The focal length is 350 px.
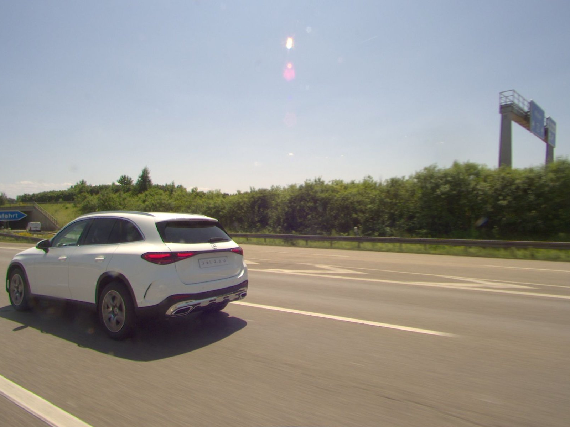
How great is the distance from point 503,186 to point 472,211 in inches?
83.8

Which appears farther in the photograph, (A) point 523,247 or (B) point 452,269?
(A) point 523,247

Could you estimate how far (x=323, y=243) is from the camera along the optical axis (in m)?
25.0

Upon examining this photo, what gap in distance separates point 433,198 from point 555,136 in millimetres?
23772

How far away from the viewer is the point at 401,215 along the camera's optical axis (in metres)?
25.0

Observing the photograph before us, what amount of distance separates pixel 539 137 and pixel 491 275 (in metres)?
27.3

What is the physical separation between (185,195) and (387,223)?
114 ft

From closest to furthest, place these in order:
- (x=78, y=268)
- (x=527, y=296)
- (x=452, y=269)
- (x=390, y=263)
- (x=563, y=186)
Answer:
(x=78, y=268) → (x=527, y=296) → (x=452, y=269) → (x=390, y=263) → (x=563, y=186)

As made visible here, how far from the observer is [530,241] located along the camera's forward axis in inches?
729

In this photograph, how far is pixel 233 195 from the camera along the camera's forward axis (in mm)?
43557

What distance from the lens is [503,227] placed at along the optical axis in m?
20.8

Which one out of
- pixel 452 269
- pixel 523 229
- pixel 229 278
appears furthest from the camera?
pixel 523 229

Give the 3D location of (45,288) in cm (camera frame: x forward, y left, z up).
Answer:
(550, 374, -112)

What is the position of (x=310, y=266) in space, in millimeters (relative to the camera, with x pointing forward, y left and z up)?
(12173, -886, -1792)

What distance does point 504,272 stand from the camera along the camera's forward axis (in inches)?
427

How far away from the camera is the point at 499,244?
634 inches

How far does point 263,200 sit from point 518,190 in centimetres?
2154

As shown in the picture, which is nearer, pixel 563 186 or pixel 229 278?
pixel 229 278

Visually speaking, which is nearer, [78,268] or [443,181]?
[78,268]

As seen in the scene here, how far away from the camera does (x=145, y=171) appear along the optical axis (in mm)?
63105

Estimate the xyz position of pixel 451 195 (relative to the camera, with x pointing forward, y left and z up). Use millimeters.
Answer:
(20852, -9979, 1010)

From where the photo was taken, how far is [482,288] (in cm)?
800

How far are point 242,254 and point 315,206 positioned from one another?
2462cm
